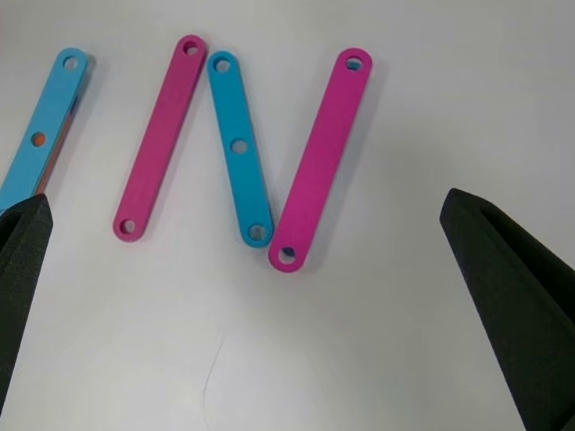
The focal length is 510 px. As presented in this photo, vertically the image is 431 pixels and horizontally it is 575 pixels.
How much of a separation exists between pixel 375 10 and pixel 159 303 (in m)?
0.21

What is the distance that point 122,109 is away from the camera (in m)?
0.30

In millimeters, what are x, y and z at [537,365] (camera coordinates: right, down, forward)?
(43, 27, 96)

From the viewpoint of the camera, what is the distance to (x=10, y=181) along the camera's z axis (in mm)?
277

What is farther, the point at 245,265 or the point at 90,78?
the point at 90,78

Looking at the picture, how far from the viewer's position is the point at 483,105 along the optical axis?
0.980 ft

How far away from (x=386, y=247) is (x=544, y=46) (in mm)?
142

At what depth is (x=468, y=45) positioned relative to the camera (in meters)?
0.31

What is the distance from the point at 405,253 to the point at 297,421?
0.10 meters

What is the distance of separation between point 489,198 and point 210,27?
18.5cm

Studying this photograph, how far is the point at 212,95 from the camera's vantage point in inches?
11.81

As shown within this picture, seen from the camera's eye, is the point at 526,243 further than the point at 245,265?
No

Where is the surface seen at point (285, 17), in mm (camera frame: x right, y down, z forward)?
(-3, -117, 309)

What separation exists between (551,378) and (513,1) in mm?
275

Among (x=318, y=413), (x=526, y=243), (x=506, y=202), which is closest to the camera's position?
(x=526, y=243)

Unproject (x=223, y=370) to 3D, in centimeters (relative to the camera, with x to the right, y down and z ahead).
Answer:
(-3.5, 8.3, 27.0)

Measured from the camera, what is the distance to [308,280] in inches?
10.98

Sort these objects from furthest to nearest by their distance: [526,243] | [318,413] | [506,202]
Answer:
[506,202] → [318,413] → [526,243]

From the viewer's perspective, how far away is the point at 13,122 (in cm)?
29.7

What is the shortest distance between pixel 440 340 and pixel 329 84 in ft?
0.48

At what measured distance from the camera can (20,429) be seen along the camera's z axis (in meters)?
0.26

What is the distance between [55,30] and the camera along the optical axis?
1.010 feet
